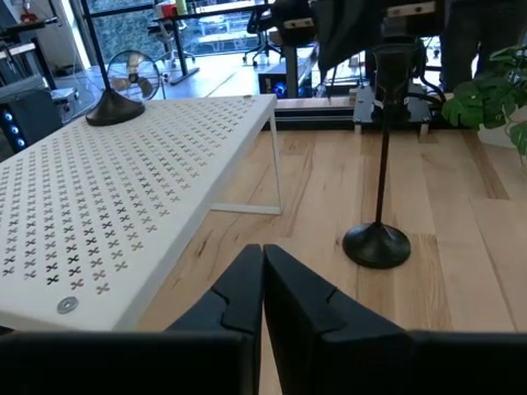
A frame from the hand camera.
So is the black holder located at column 376, row 243 left of the fingers, or right of them?
A. right
B. left
=> A
How far apart sideways are the gripper tips and the white platform located at column 70, row 224, and in what direction?
A. 0.115 m to the right
B. 0.115 m to the left
=> B
How much further along its pointing direction must the tool tip go to reach the level of the white platform located at column 70, row 224?
A. 0.244 m
B. 0.115 m
=> B
how far ahead along the gripper direction is the black holder located at column 376, row 243
A. 0.246 m
B. 0.471 m
=> A
